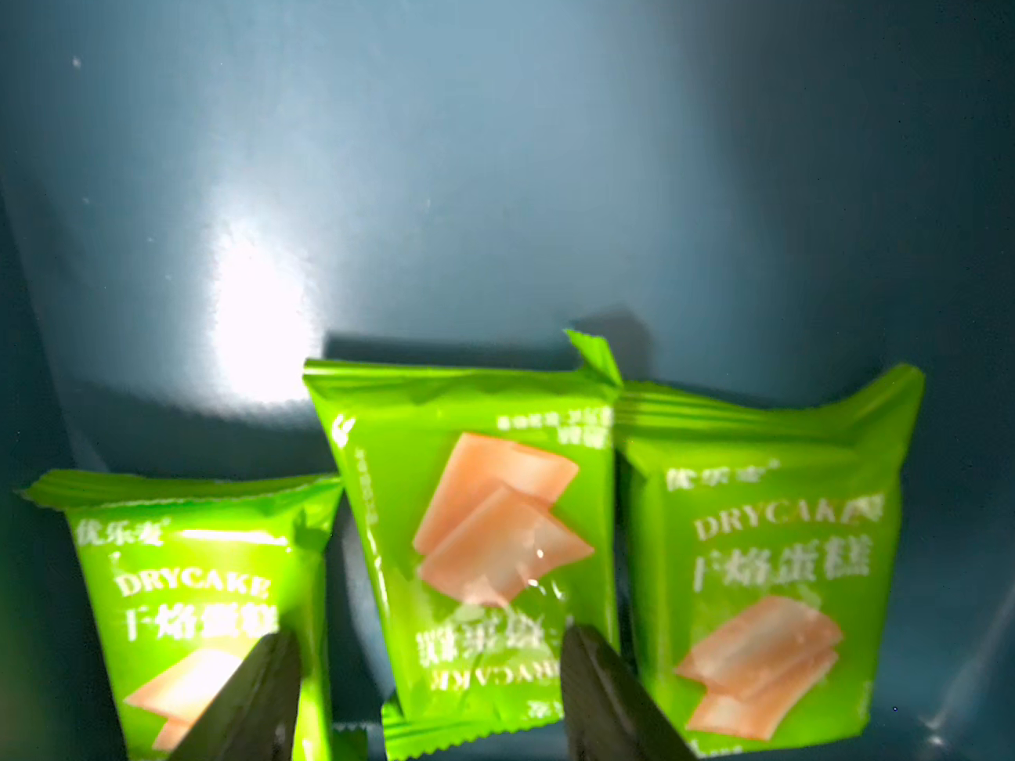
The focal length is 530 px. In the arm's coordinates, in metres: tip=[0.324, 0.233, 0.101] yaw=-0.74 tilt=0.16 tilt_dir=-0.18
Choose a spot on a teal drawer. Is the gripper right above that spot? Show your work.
Teal drawer: at (440, 107)
Going straight down, the gripper lands at: (440, 668)
Gap right in the image ≈ 0.002 m
Gap up in the image ≈ 0.087 m
Image right, in the arm's axes = (cos(yaw), sin(yaw)) = (cos(-0.74), sin(-0.74)) = (0.738, -0.674)
Image up, in the arm's axes = (-sin(yaw), cos(yaw)) = (0.674, 0.738)
Move = gap right × image right + gap up × image up = 0.002 × (0.738, -0.674) + 0.087 × (0.674, 0.738) = (0.060, 0.063) m
Target = tip + move = (0.324, 0.233) + (0.060, 0.063) = (0.384, 0.296) m
Length of the move = √(0.060² + 0.063²) = 0.087 m
Lined up (within 0.02 m)? 0.087 ≥ 0.02, so no
